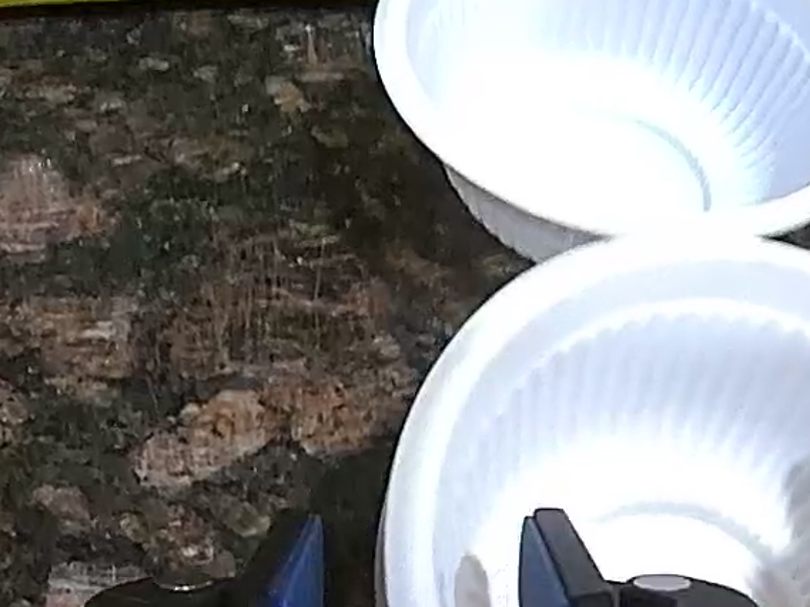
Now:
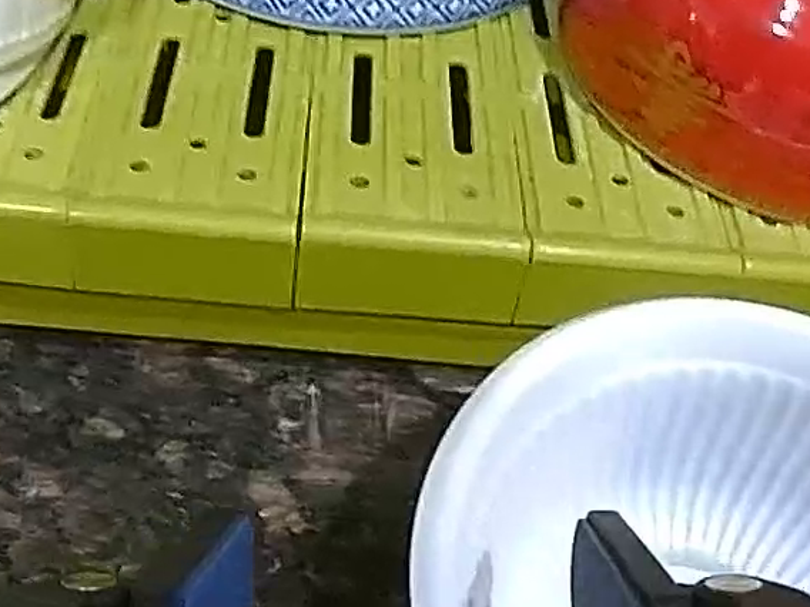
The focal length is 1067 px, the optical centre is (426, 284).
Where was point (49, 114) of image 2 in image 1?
out of view
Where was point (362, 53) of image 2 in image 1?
out of view
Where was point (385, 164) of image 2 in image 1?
out of view
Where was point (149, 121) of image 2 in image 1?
out of view
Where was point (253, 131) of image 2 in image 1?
out of view
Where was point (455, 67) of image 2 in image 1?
out of view
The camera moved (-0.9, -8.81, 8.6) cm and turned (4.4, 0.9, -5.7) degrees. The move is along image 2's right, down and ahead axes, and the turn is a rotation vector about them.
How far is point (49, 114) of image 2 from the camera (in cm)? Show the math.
Match in image 1: out of view, so can't triangulate
Depth by eye ≈ 23.8 cm
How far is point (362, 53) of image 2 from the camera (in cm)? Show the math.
Match in image 1: out of view, so can't triangulate
Depth by eye ≈ 26.8 cm
